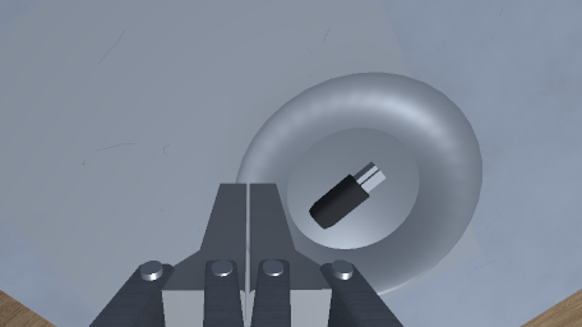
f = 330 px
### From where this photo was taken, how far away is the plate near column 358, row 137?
8.3 inches

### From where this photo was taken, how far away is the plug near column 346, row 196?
8.3 inches

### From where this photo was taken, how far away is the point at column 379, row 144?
8.5 inches

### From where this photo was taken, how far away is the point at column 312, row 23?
7.4 inches

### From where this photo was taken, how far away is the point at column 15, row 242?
8.2 inches

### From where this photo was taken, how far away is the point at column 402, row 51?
7.9 inches

